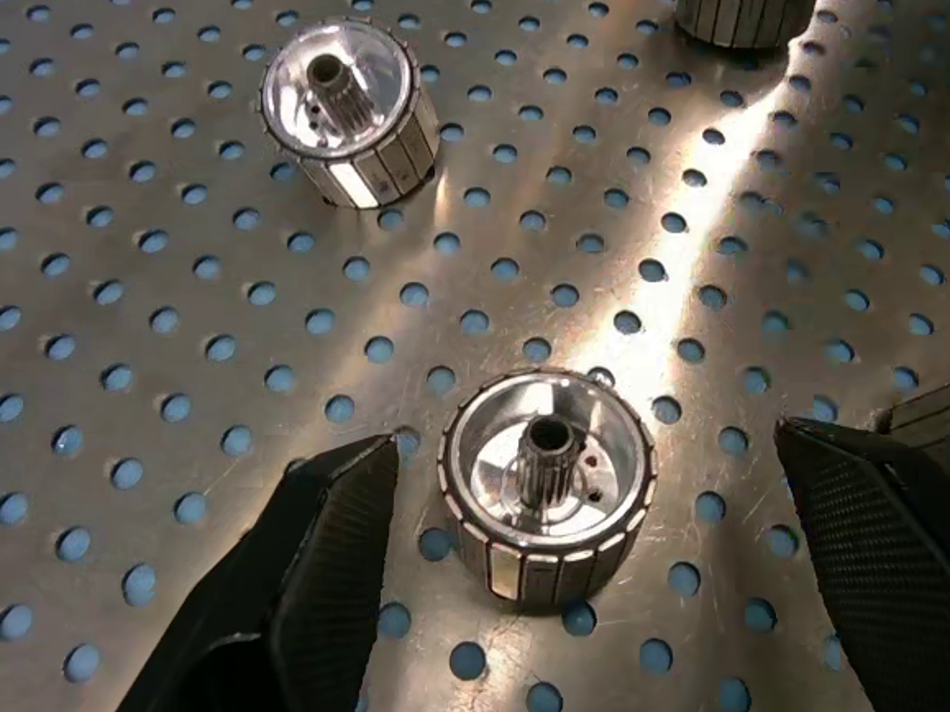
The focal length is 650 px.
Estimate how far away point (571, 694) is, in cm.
10.6
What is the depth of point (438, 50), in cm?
17.1
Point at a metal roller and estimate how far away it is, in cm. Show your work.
Pixel: (734, 4)
Endpoints: (678, 4), (812, 4)
Apparent size = 812 - 678 = 134 px
Physical size: about 3.5 cm
Distance = focal length * physical size / apparent size = 650 * 3.5 / 134 = 17.0 cm
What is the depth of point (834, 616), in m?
0.088
